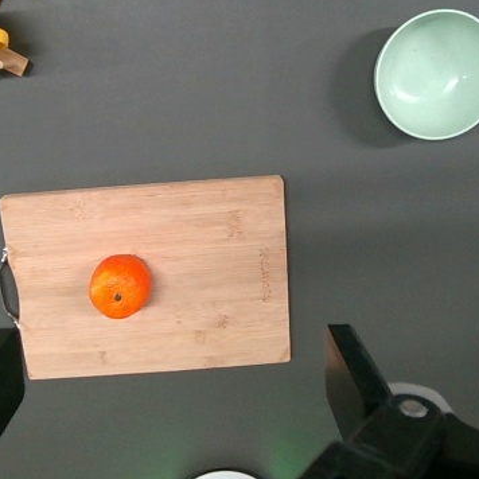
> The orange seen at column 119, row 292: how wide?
about 6.5 cm
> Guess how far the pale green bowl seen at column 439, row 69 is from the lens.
about 58.0 cm
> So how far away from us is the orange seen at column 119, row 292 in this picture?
about 57.0 cm
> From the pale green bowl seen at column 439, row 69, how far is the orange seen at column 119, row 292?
about 43.3 cm
